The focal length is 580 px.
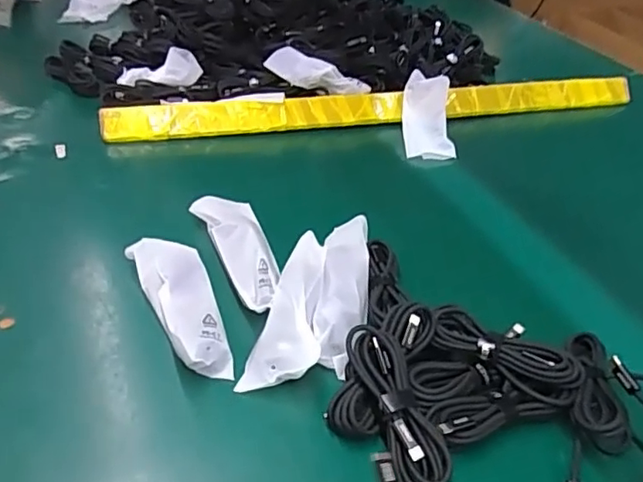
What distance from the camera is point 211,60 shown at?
0.857m

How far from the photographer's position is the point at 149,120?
685 mm

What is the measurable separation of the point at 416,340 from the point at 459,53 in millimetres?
597

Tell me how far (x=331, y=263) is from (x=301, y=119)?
30.1cm

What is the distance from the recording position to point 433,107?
0.744 meters

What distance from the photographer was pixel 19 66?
3.099ft

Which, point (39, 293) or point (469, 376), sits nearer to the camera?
point (469, 376)

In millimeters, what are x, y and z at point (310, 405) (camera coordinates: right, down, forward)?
(-8, 117, 411)

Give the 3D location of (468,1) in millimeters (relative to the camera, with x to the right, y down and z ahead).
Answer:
(346, -562, 1359)

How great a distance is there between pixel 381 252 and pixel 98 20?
2.452 ft

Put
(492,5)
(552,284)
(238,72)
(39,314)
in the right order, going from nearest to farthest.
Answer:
(39,314) → (552,284) → (238,72) → (492,5)

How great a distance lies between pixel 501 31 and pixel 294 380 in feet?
3.729

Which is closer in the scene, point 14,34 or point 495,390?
point 495,390

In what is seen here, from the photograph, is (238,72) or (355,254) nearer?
(355,254)

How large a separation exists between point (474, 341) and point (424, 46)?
1.913 feet

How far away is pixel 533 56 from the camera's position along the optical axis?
1150 millimetres

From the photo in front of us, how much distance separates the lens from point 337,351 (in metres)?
0.430

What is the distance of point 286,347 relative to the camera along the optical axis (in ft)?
1.365

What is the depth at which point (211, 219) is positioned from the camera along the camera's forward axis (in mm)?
534

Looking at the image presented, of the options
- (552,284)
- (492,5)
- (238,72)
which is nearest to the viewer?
(552,284)

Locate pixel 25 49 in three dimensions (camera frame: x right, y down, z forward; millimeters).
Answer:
(-499, -324, 976)

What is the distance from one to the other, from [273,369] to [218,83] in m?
0.495

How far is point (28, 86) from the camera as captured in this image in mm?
932
